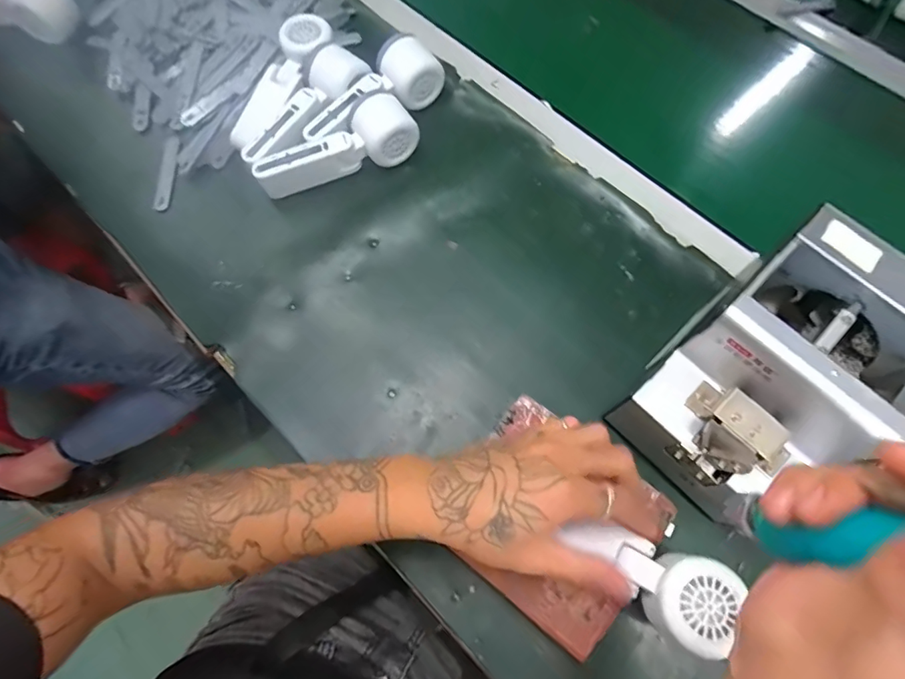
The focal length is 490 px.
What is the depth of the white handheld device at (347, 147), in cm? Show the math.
Endpoints: (268, 195), (410, 114)
Actual size ≈ 16.5 cm
Size in pixels = √((410 - 268)² + (195 - 114)²) = 163 px
Distance from the camera = focal length × actual size / size in pixels = 490 × 16.5 / 163 = 49.6 cm
